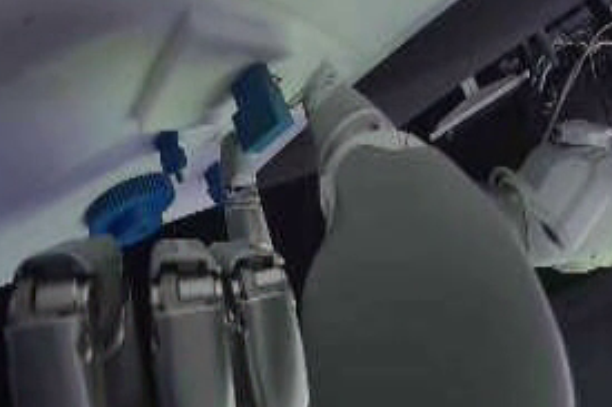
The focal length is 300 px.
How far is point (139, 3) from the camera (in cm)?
7.1
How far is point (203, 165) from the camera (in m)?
0.211
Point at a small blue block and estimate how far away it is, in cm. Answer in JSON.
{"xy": [263, 112], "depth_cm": 11.5}
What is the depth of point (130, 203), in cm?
15.9
